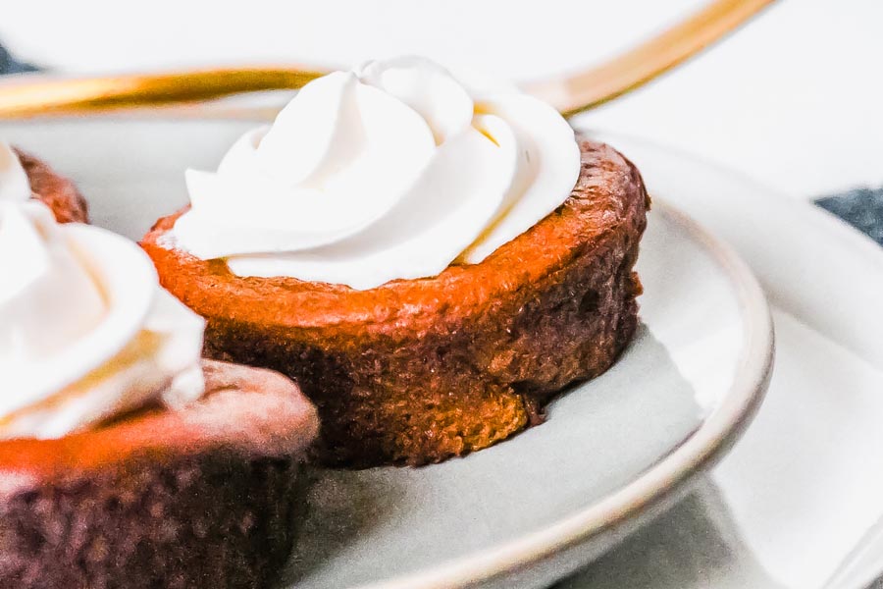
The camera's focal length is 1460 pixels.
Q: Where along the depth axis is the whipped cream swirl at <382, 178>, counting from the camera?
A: 20 cm or so.
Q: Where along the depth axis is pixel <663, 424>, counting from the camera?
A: 19 cm or so.
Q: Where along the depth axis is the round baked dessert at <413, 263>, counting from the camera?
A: 19 cm or so.
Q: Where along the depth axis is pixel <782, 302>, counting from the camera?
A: 24 cm or so.
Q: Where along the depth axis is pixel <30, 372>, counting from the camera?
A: 16 cm or so.
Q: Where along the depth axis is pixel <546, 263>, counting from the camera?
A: 19 cm or so.
